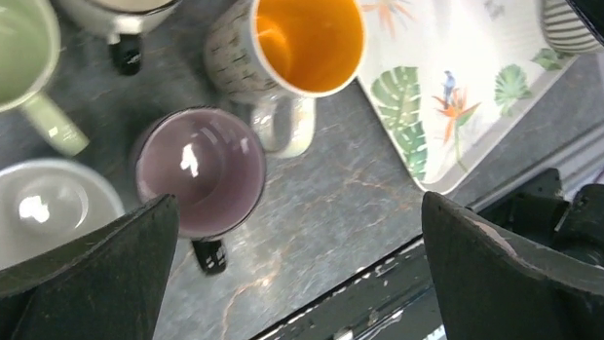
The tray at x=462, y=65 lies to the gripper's right.
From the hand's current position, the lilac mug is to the left.
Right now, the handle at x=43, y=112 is eighteen centimetres from the gripper tips.
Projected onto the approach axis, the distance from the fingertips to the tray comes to thirty-one centimetres.
